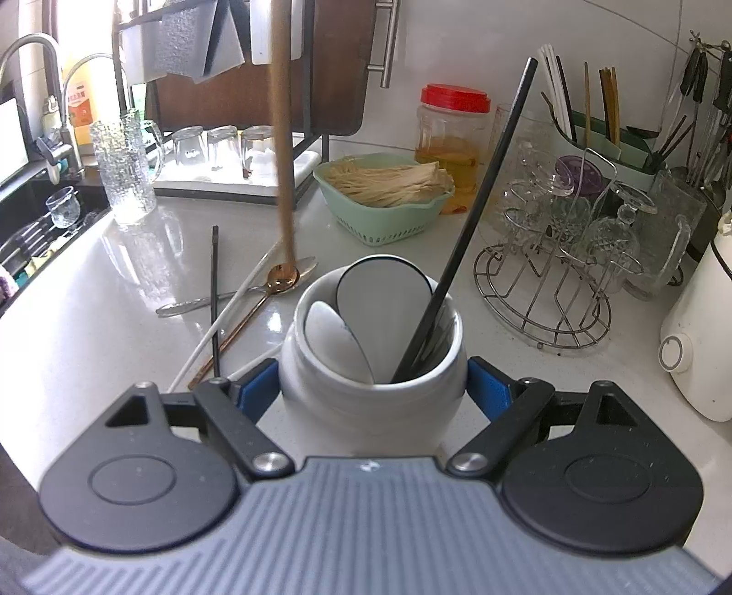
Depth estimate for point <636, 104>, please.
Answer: 34.6 centimetres.
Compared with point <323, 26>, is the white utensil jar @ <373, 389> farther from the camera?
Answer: Nope.
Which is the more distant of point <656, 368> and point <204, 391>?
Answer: Point <656, 368>.
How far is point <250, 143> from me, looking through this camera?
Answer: 43.3 centimetres.
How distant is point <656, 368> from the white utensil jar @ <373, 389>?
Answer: 35.2 centimetres.
